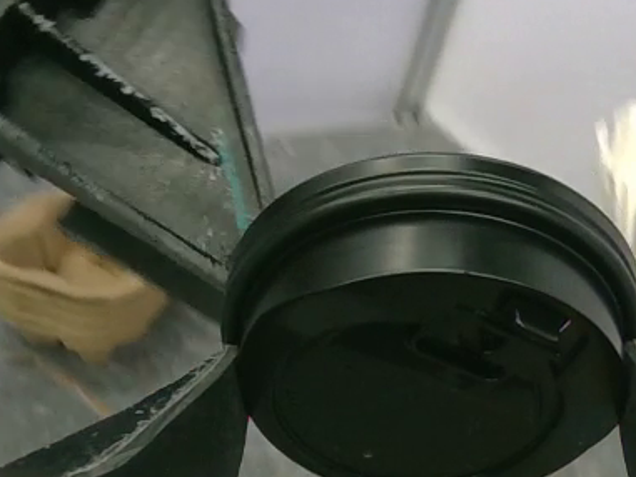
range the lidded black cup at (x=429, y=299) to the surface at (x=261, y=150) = 70 millimetres
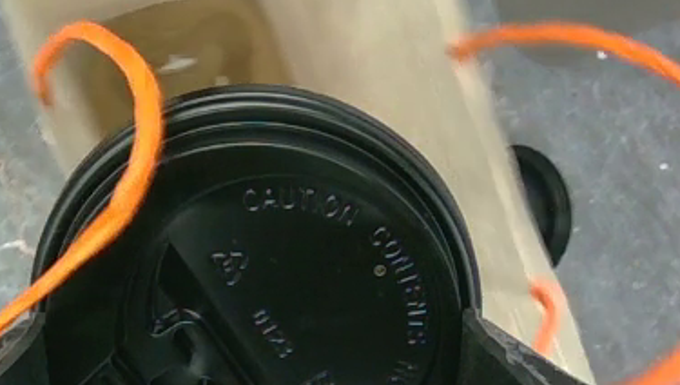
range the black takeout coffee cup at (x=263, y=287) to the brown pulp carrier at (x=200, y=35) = 135 millimetres
